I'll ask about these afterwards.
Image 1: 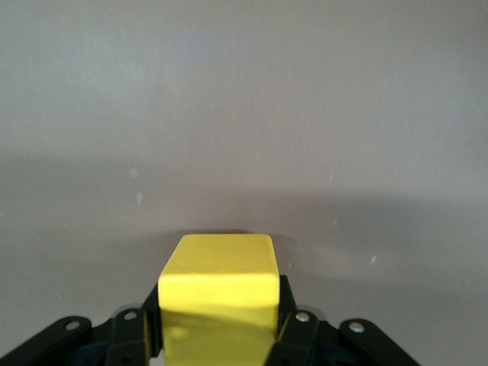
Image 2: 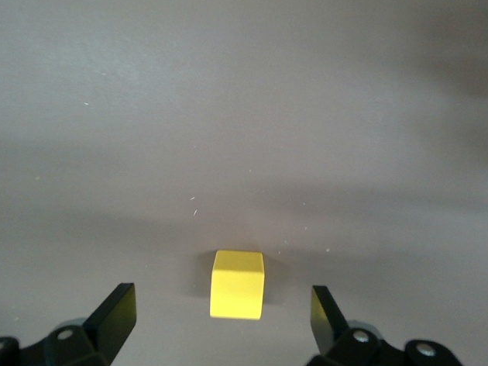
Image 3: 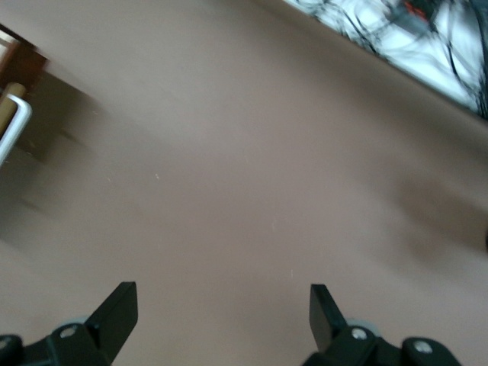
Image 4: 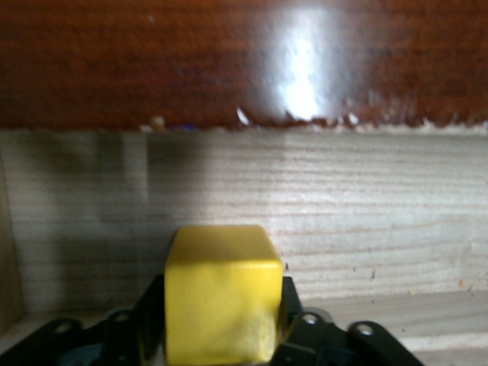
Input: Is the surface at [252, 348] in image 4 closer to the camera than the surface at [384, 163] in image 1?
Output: yes
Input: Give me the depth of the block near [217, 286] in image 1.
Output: 120 mm
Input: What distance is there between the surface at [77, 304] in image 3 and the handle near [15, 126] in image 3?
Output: 387 mm
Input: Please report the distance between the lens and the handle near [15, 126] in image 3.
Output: 471 mm
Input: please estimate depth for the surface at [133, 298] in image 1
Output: 184 mm
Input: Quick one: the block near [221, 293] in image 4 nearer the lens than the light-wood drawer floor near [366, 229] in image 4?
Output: yes
